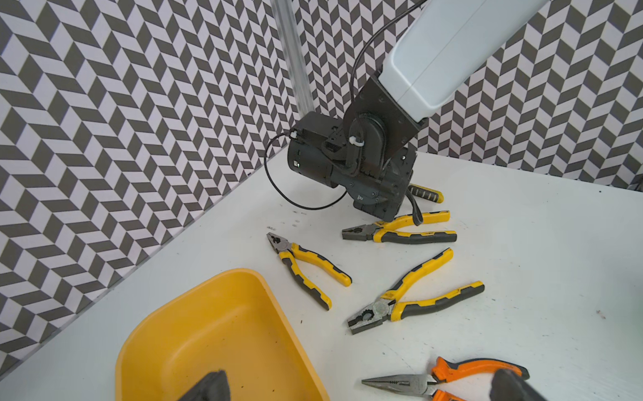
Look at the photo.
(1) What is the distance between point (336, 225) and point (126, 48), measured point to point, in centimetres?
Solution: 40.5
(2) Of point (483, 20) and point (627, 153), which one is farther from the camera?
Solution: point (627, 153)
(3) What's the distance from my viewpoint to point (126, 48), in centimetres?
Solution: 44.3
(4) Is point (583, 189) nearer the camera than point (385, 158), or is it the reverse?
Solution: point (385, 158)
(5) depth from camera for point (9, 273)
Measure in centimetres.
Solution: 40.0
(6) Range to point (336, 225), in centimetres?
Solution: 48.6
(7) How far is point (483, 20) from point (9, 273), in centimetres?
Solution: 60.2
